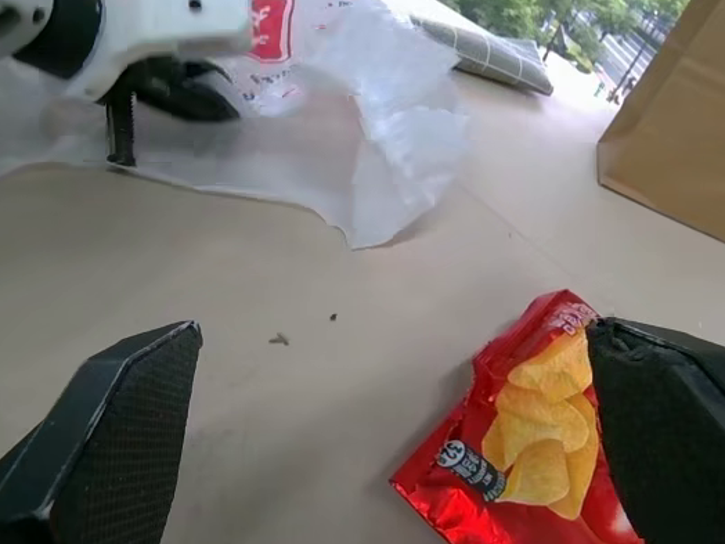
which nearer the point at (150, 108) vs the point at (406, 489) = point at (406, 489)
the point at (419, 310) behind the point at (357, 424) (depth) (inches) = 2.2
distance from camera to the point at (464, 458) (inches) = 6.6
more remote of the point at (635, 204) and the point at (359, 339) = point at (635, 204)
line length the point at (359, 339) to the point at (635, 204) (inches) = 12.0
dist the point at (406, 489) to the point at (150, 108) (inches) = 9.0
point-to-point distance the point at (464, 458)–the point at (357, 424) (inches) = 1.4
